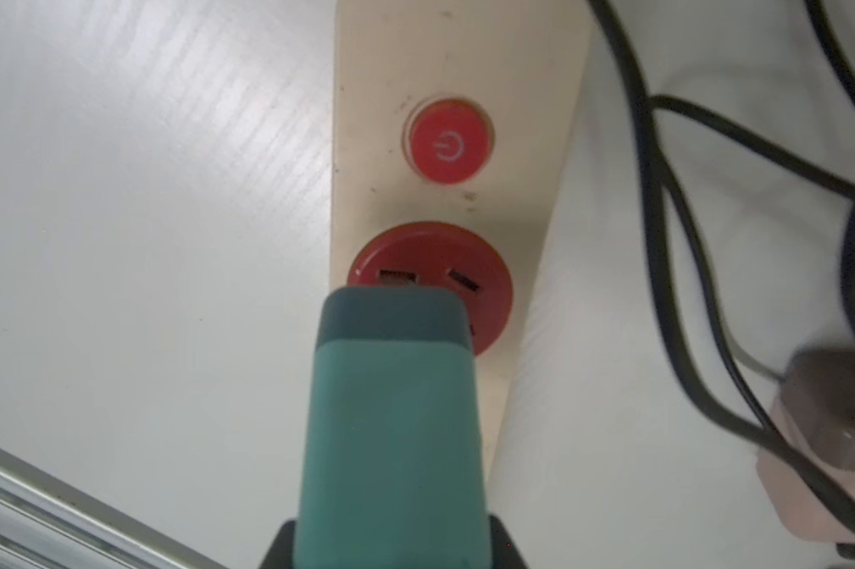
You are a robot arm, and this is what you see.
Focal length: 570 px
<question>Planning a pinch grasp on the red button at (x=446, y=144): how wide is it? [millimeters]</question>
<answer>That'd be about 16 millimeters.</answer>
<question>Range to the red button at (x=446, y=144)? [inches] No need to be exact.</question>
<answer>Looks like 4 inches.</answer>
